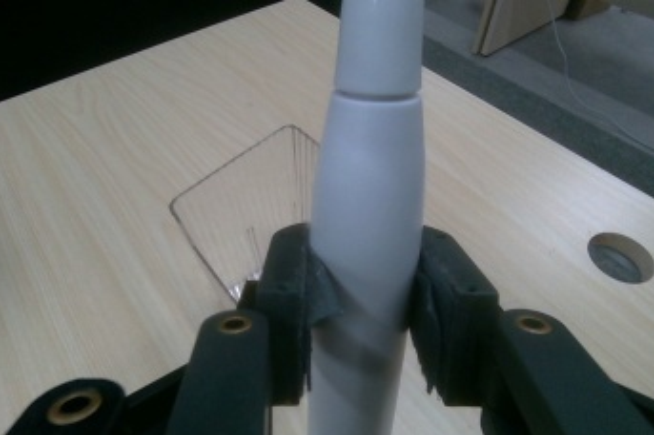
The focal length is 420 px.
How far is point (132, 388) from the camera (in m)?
0.27
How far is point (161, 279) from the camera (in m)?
0.32
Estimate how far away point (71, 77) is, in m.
0.50
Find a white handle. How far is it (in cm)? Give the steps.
Location: (367, 220)
Opposite edges: (311, 226), (422, 231)
Size in pixels = √((422 − 311)² + (231 − 226)²) = 111 px
Physical size ≈ 2.3 cm
Distance from the camera = focal length × physical size ÷ size in pixels = 420 × 2.3 ÷ 111 = 8.7 cm
